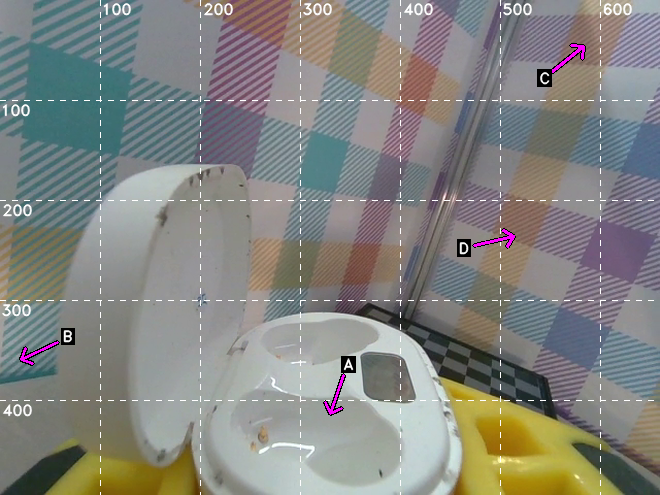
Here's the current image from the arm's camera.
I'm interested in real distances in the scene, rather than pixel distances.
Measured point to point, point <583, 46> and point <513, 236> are thirty-eight centimetres apart.
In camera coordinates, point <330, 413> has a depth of six centimetres.
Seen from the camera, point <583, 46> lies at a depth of seventy-five centimetres.
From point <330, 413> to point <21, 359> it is fifty-two centimetres.
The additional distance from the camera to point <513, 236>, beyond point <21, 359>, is thirty-nine centimetres.
